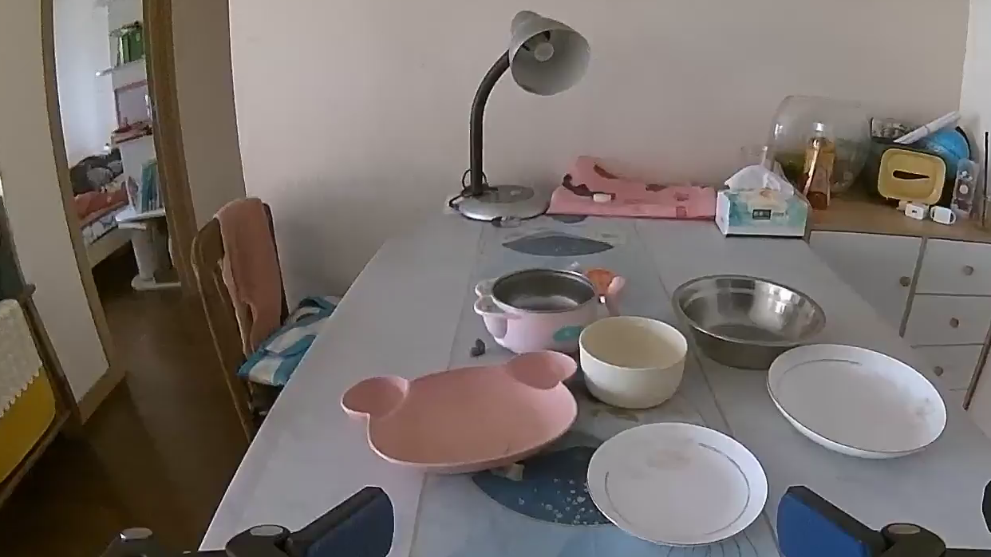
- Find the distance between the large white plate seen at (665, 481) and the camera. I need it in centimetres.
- Approx. 51.0 cm
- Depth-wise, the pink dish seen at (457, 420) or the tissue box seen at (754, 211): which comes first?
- The pink dish
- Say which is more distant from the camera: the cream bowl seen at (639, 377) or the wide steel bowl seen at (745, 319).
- The wide steel bowl
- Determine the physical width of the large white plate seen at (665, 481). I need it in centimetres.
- Approx. 15.5 cm
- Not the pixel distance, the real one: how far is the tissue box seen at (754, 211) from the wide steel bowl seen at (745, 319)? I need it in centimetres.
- Approx. 37.4 cm
